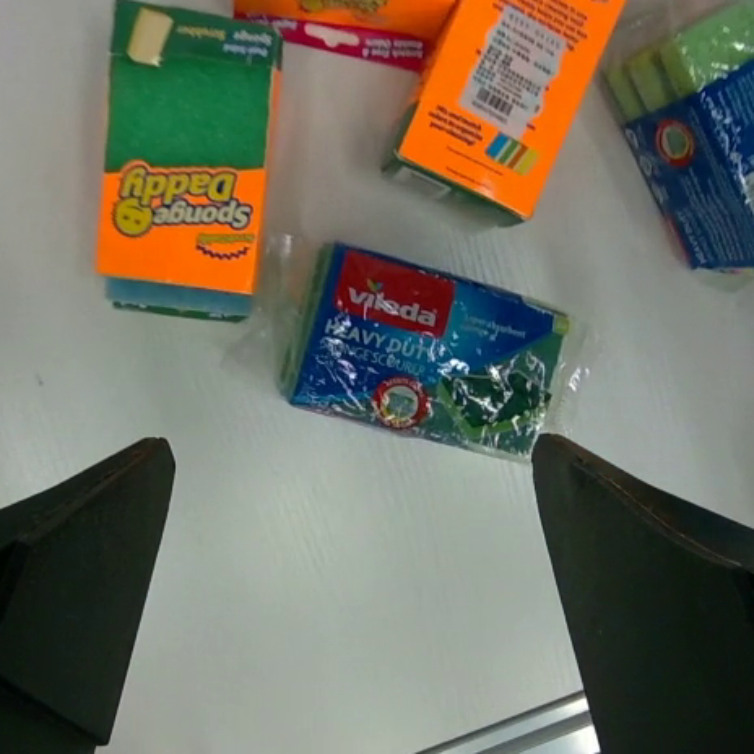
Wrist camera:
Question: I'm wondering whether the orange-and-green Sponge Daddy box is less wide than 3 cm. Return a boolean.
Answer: False

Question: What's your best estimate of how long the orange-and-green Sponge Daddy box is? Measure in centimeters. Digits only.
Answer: 13.3

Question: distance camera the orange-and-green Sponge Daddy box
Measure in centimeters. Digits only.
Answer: 27.2

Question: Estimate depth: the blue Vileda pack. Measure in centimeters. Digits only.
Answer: 27.9

